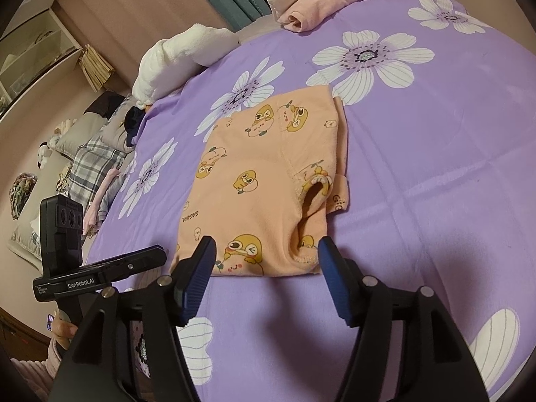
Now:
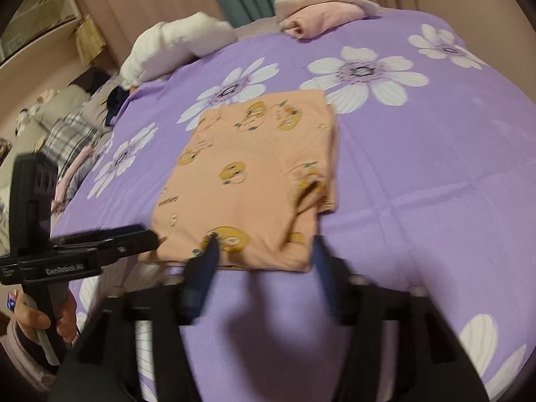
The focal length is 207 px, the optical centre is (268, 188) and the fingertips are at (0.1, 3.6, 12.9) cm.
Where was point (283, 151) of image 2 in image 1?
[292, 153]
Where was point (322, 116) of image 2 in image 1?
[328, 111]
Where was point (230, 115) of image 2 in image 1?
[240, 122]
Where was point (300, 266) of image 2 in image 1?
[314, 268]
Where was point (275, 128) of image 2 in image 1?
[283, 130]
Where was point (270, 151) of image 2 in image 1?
[279, 154]
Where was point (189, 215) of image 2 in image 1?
[210, 228]
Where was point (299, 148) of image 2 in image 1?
[307, 148]
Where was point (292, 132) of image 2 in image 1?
[300, 133]
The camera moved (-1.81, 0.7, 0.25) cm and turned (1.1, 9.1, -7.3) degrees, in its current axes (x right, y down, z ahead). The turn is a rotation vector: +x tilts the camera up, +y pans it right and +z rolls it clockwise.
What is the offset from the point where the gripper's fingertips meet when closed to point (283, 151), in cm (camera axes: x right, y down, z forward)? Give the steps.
Same point in image 1: (292, 153)
Lens distortion: small
With the camera's turn undone = (292, 153) rotated by (-1.1, -9.1, 7.3) degrees = (263, 159)
Disparity in x = 263 − 283 = -20 px
Pixels from centre = 263 − 268 = -5 px
Depth = (focal length × move right − pixels from centre × move ahead) / disparity = (207 × (-1.81) − (-5) × 0.25) / (-20) = (-374.67 − (-1.25)) / (-20) = -373.42 / (-20) = 18.7 cm
Right of the camera = (x − centre x) × depth / focal length = (283 − 268) × 18.7 / 207 = 1.4 cm
Down from the camera = (y − centre y) × depth / focal length = (151 − 188) × 18.7 / 207 = -3.3 cm
From the fingertips = (right, down, depth) − fingertips = (1.4, -3.3, 18.7) − (0.1, 3.6, 12.9) = (1.3, -6.9, 5.8) cm
Would the fingertips close on that exact spot? no
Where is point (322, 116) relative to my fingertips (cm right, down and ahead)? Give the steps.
Same point in image 1: (328, 111)
Lens distortion: small
With the camera's turn undone = (328, 111) rotated by (-1.1, -9.1, 7.3) degrees = (302, 124)
Disparity in x = 302 − 322 = -20 px
Pixels from centre = 302 − 268 = 34 px
Depth = (focal length × move right − pixels from centre × move ahead) / disparity = (207 × (-1.81) − 34 × 0.25) / (-20) = (-374.67 − 8.5) / (-20) = -383.17 / (-20) = 19.2 cm
Right of the camera ≈ 5.3 cm
Down from the camera ≈ -7.2 cm
From the fingertips = (right, down, depth) − fingertips = (5.3, -7.2, 19.2) − (0.1, 3.6, 12.9) = (5.2, -10.8, 6.3) cm
Would the fingertips close on that exact spot? no
